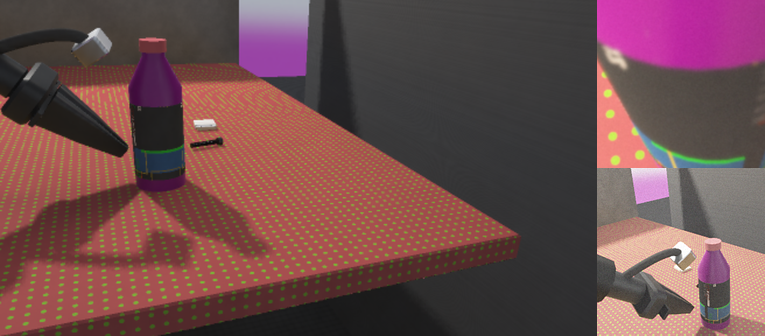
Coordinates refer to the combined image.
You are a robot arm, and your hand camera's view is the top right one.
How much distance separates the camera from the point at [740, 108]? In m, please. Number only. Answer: 0.071
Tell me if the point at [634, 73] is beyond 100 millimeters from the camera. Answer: No
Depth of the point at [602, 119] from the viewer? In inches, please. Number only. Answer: 6.6
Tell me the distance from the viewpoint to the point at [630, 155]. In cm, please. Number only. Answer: 15.9
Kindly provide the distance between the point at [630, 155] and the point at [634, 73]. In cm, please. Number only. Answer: 10.2
